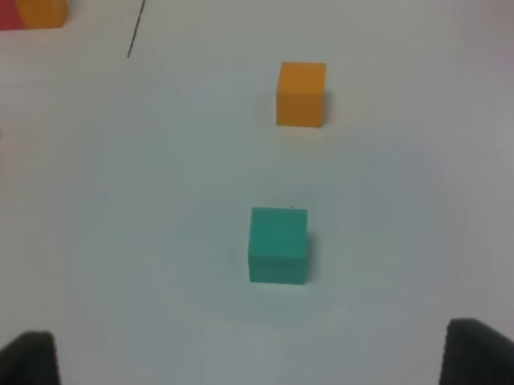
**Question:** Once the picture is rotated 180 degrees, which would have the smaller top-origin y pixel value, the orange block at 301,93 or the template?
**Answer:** the orange block

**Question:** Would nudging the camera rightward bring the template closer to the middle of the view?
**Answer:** no

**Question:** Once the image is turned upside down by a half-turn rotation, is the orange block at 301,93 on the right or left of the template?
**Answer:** left

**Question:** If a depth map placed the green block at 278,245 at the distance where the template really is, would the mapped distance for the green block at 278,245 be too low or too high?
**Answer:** too high

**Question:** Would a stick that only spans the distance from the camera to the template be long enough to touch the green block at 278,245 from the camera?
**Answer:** yes

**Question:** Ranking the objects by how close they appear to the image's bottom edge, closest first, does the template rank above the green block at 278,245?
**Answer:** no

